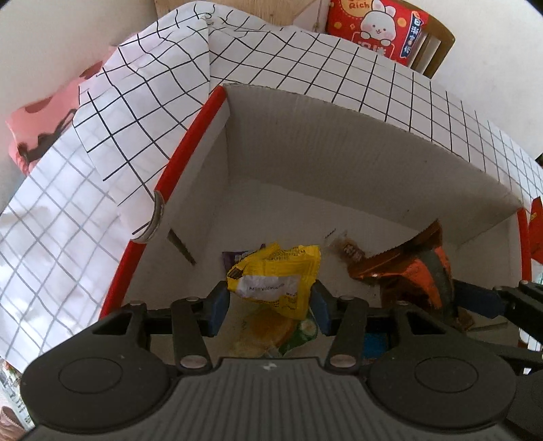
**What's the depth to the crumpled yellow snack packet at (274, 274)?
(A) 3 centimeters (B) 7 centimeters (C) 14 centimeters**
(C)

**The small brown packet at (349, 253): more than 54 centimeters from the lens or not?
(A) No (B) Yes**
(A)

**how far is the checked tablecloth at (305, 61) from the crumpled yellow snack packet at (274, 274) in real life
(A) 19 centimeters (B) 35 centimeters**
(B)

